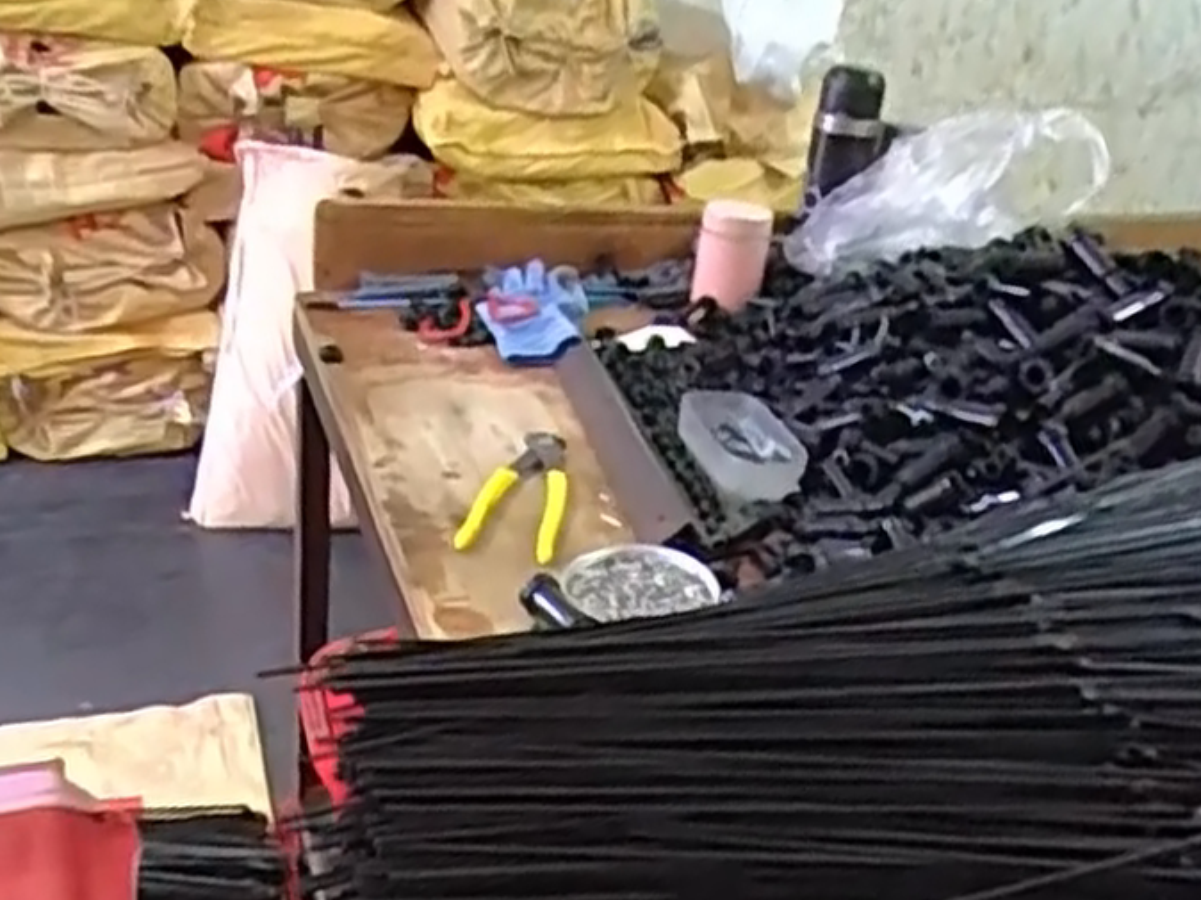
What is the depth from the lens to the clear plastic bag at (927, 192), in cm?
115.5
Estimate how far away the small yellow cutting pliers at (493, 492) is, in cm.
86.8
